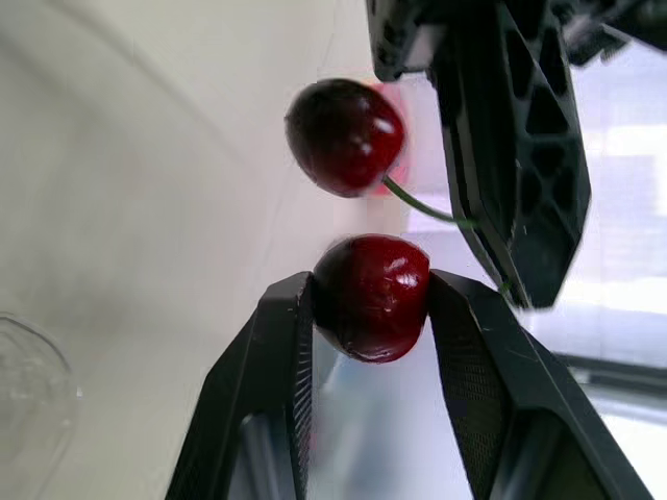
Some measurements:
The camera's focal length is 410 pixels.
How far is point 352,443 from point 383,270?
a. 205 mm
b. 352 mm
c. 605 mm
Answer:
b
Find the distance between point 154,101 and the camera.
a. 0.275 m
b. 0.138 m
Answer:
a
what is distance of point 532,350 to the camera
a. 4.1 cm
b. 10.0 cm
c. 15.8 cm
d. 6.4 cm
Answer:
d
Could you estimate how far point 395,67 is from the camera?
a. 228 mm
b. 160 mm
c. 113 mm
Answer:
c
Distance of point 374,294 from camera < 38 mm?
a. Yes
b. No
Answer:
b
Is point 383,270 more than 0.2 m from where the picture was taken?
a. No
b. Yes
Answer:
a
